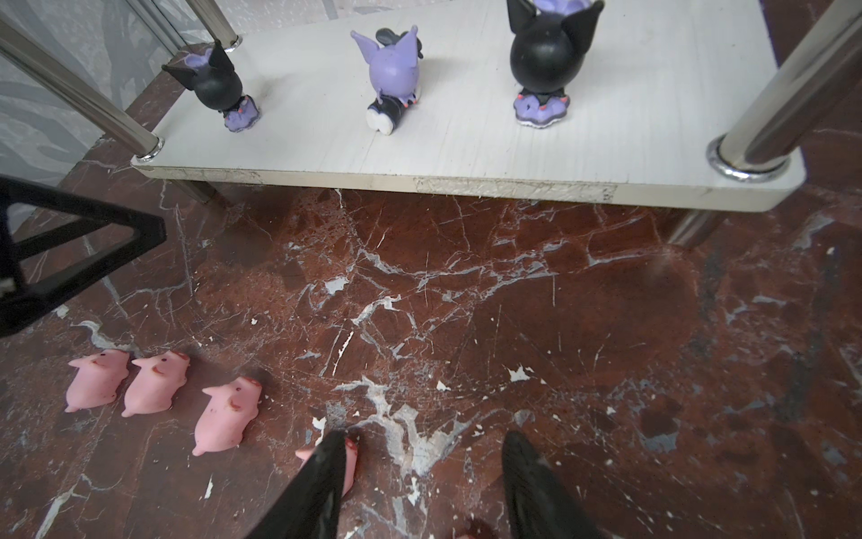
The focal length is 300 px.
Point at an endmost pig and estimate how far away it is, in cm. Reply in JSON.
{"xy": [103, 369], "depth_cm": 25.3}
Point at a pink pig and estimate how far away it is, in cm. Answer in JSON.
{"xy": [231, 408], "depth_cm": 20.3}
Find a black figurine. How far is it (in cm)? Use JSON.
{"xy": [211, 77], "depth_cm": 23.8}
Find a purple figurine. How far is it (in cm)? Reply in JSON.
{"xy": [393, 62], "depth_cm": 19.9}
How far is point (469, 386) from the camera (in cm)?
19.8
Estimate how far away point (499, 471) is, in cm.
17.4
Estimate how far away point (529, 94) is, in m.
0.176
